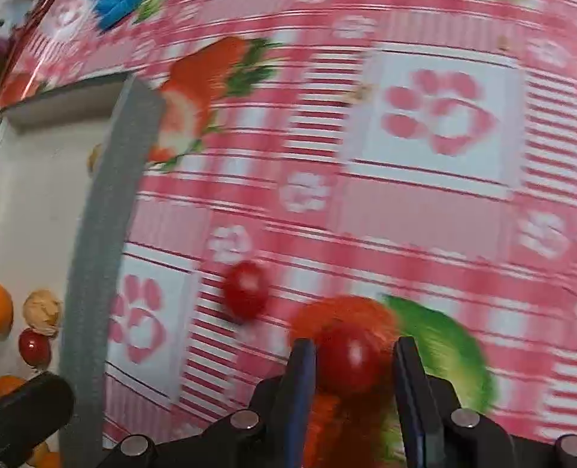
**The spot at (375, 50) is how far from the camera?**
The spot at (375, 50) sits about 16.1 centimetres away.

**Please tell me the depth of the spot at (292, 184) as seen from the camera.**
Roughly 15.9 centimetres.

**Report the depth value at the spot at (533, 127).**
Somewhere near 12.5 centimetres.

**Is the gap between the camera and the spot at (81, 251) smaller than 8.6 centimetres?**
No.

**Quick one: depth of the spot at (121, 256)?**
Close to 18.9 centimetres.

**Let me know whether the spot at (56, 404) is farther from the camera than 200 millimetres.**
No.

